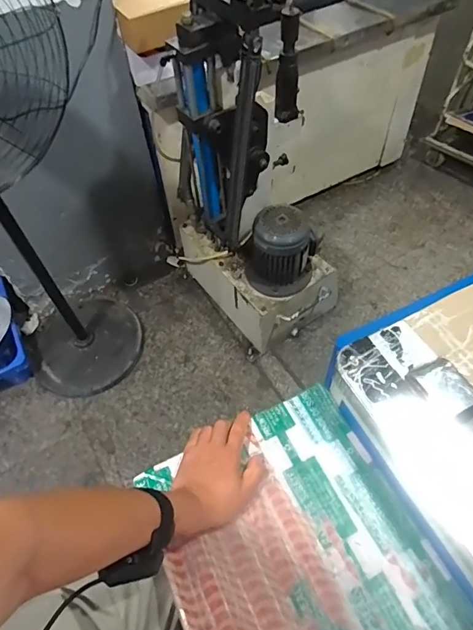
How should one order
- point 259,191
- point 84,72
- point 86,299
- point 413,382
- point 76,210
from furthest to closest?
point 86,299
point 76,210
point 259,191
point 84,72
point 413,382

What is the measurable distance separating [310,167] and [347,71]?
1.244 feet

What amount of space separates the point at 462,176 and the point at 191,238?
144.8cm

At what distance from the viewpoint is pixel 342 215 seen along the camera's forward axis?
1900mm

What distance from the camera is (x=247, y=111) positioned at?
928 millimetres

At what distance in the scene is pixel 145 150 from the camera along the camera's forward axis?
138.9cm

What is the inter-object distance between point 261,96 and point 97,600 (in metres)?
1.050

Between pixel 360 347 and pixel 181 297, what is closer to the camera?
pixel 360 347

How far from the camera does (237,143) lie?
3.235ft

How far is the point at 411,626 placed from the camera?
1.605 feet

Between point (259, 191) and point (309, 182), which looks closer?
point (259, 191)

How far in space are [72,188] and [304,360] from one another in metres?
0.979

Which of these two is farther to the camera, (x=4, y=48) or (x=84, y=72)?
(x=84, y=72)

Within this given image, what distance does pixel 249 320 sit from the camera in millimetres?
1549

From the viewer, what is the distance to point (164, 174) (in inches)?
55.95

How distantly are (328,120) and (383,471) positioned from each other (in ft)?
4.672

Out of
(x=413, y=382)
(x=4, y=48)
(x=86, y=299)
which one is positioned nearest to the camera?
(x=413, y=382)

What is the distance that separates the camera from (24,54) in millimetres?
736

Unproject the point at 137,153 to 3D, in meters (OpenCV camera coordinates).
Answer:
(-0.328, -0.536, 1.383)

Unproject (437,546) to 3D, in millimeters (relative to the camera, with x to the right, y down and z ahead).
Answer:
(257, 296, 532)

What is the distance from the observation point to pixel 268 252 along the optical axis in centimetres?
120.4

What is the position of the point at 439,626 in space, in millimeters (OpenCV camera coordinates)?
(238, 366, 489)

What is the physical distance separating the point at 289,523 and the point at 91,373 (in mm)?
1083
